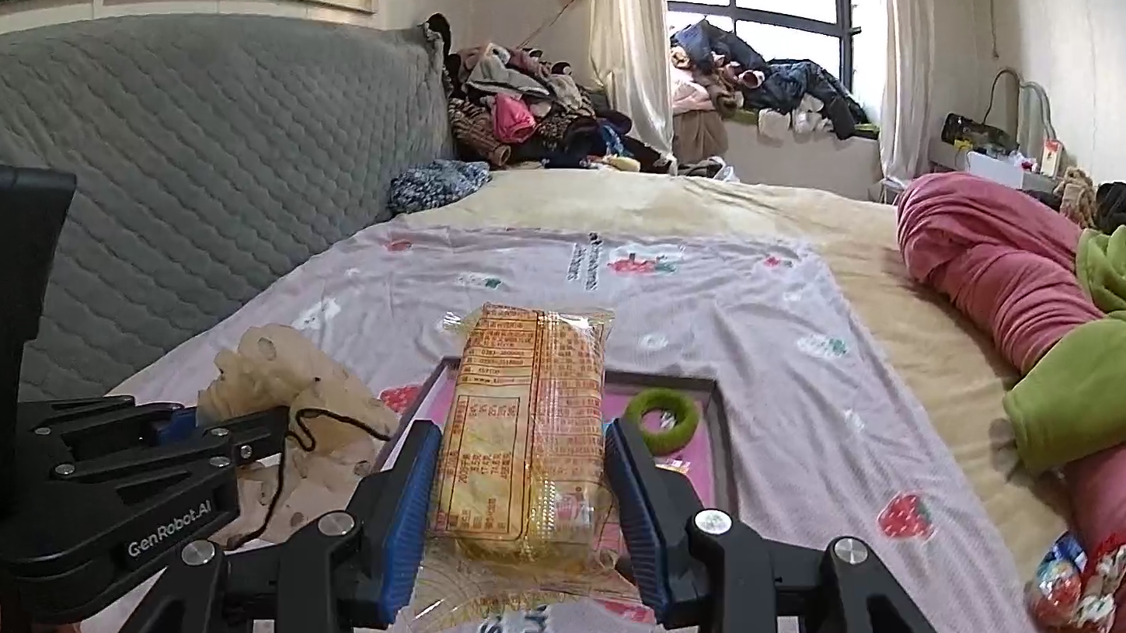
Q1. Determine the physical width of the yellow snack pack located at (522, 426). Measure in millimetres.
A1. I'd put it at 38mm.

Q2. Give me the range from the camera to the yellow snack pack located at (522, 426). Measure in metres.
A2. Looks like 0.110m.

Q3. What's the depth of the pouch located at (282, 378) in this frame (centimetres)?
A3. That's 17.1cm.

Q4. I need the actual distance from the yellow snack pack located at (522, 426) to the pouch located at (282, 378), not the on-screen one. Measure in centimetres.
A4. 11.4cm or so.

